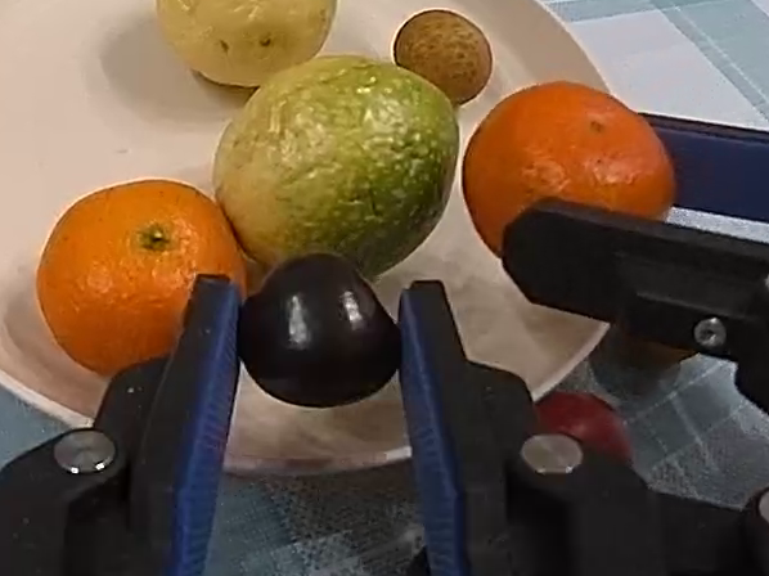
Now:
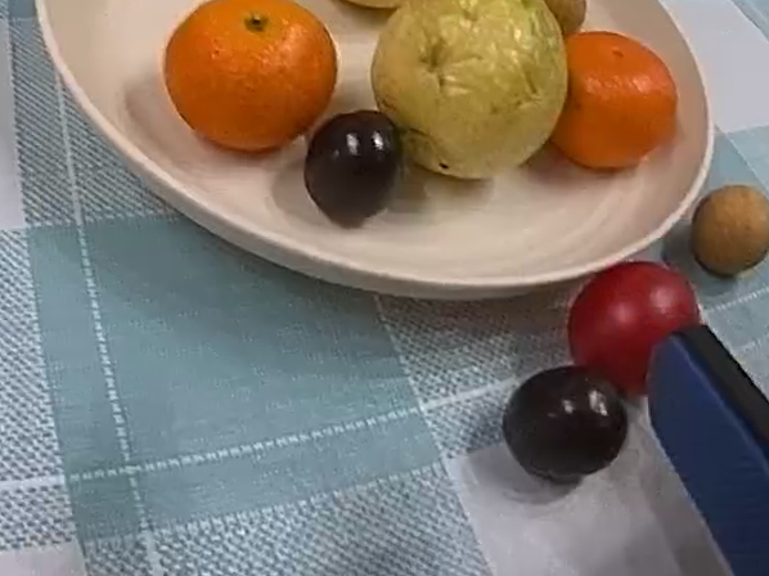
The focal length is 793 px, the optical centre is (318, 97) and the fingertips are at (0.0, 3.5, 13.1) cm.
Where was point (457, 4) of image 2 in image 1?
[310, 105]
